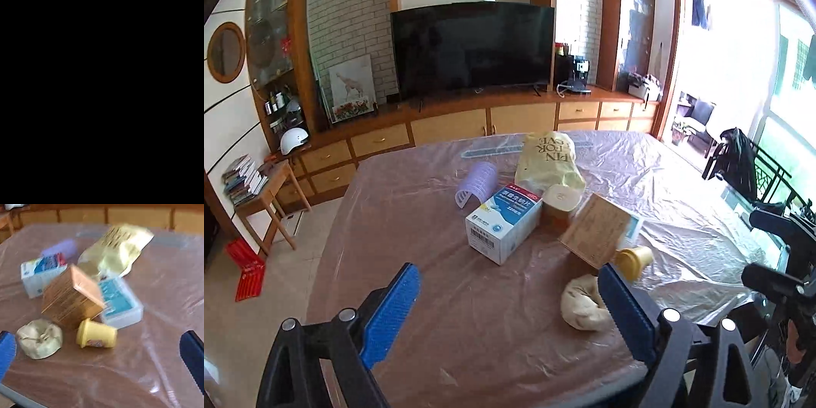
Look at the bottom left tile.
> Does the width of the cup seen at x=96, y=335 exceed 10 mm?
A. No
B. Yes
B
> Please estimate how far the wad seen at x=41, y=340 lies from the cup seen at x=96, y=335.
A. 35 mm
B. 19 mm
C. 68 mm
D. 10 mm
C
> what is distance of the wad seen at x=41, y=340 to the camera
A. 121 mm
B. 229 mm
B
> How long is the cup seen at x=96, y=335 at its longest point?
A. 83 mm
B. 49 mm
B
